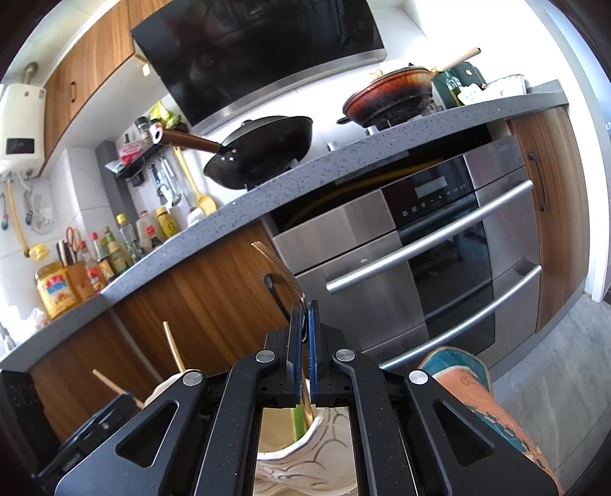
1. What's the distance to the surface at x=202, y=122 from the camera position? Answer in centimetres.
78 centimetres
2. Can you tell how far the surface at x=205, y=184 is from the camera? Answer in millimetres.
895 millimetres
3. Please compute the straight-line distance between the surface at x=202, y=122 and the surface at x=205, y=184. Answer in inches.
10 inches
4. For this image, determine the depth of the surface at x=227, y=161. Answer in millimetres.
520 millimetres
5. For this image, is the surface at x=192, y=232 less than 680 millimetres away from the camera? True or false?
true
